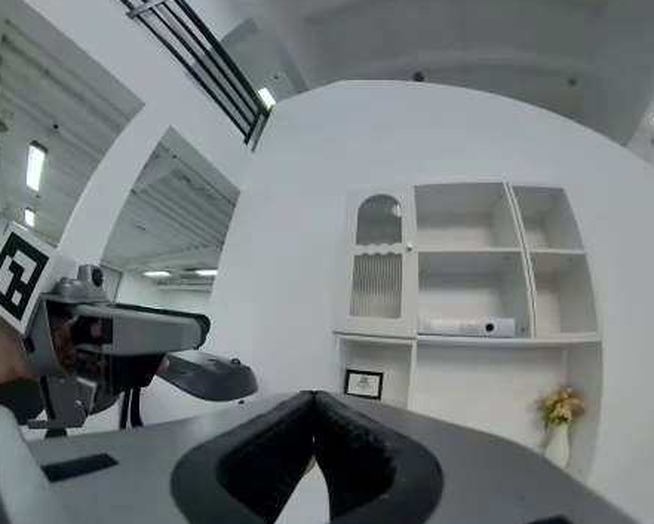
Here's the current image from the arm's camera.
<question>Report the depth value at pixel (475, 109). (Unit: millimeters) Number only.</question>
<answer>1331</answer>
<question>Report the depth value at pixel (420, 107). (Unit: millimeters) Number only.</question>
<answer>1505</answer>
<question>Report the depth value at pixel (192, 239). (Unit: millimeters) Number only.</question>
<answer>2961</answer>
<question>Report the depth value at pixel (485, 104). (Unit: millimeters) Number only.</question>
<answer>1320</answer>
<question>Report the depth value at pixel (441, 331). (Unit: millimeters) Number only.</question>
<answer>665</answer>
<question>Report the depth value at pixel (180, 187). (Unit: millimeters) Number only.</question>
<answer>1912</answer>
